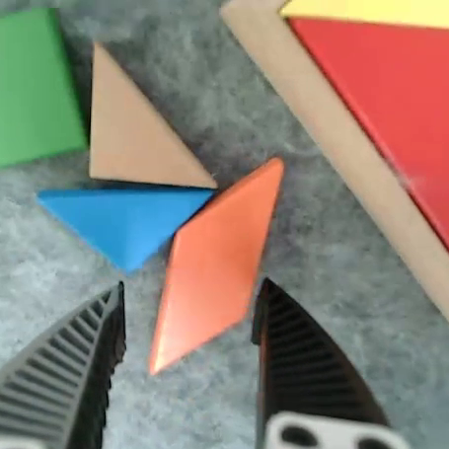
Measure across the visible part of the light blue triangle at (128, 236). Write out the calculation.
Real size ≈ 2.4 cm
Endpoints: (126, 188), (130, 272)
Apparent size = sqrt((130 - 126)^2 + (272 - 188)^2) = 84 px
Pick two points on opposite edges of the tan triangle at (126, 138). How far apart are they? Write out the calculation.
Real size ≈ 2.3 cm
Endpoints: (89, 170), (158, 112)
Apparent size = sqrt((158 - 89)^2 + (170 - 112)^2) = 90 px
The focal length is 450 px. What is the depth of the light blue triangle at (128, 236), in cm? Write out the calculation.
Distance from the camera = focal length * real size / apparent size = 450 * 2.4 / 84 = 12.9 cm
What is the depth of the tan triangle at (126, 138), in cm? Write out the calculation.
Distance from the camera = focal length * real size / apparent size = 450 * 2.3 / 90 = 11.5 cm
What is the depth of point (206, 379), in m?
0.152
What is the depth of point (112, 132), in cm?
11.6
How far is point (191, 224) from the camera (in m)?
0.120
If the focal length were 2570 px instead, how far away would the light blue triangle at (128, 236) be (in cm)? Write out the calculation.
Distance from the camera = focal length * real size / apparent size = 2570 * 2.4 / 84 = 73.4 cm
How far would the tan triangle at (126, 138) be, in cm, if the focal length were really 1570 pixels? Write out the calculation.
Distance from the camera = focal length * real size / apparent size = 1570 * 2.3 / 90 = 40.1 cm
